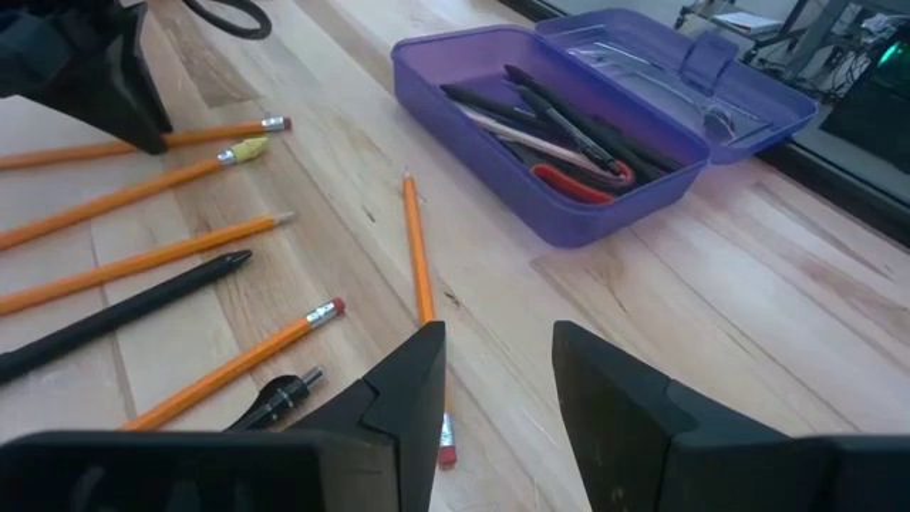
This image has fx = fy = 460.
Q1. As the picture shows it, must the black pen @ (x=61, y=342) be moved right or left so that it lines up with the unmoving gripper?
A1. right

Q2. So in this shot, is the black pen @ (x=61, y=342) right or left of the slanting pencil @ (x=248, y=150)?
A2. left

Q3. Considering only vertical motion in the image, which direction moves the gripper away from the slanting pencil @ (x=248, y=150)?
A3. down

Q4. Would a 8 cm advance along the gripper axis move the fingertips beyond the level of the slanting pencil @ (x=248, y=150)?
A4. no

